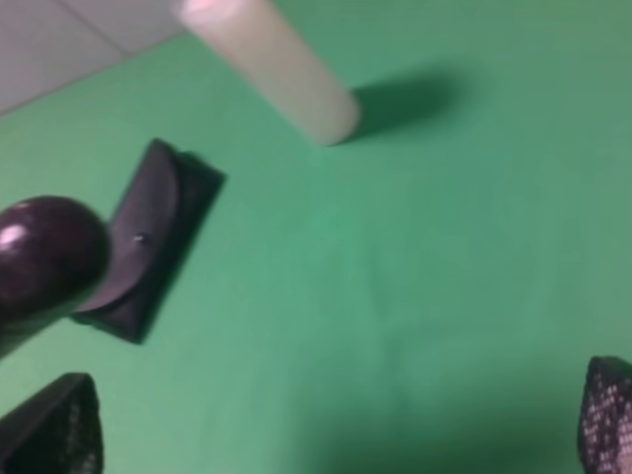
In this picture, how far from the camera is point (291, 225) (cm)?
48.4 centimeters.

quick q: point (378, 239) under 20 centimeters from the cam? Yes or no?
No.

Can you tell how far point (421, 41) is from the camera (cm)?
50.5 centimeters.

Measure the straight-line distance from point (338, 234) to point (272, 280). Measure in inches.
2.4 inches.

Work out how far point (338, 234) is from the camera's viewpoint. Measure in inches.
18.1 inches.

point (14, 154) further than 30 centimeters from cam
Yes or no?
Yes.

